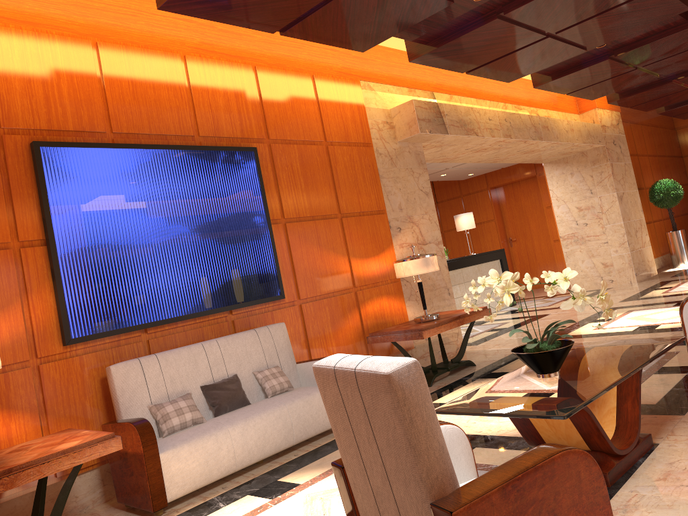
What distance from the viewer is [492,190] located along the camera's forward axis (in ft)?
49.2

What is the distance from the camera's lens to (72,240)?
4255 millimetres

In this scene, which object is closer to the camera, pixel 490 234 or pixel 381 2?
pixel 381 2

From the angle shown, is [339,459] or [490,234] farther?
[490,234]

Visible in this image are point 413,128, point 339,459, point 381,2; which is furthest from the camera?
point 413,128

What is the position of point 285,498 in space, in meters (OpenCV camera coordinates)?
(-0.35, 1.57, 3.54)

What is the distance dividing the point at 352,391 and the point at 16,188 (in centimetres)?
330

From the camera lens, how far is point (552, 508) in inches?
66.8

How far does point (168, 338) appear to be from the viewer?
15.4ft

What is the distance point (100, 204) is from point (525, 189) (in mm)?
11993

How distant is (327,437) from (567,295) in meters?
8.40

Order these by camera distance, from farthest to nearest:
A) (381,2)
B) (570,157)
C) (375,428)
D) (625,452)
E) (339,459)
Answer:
(570,157)
(381,2)
(625,452)
(339,459)
(375,428)

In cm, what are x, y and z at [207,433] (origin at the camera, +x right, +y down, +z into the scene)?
(-92, 134, 401)

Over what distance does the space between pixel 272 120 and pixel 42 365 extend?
3.08m

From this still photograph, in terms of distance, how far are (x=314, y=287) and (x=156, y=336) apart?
1.72m

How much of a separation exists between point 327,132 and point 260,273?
1.91 m

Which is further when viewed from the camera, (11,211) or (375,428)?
(11,211)

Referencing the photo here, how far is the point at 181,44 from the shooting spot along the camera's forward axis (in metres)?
5.35

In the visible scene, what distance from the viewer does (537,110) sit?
10.6 m

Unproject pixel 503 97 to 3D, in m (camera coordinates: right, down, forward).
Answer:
(2.59, -2.23, 9.67)

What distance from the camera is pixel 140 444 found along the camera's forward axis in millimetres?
3643

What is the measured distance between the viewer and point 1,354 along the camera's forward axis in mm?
3846

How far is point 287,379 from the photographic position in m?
4.84
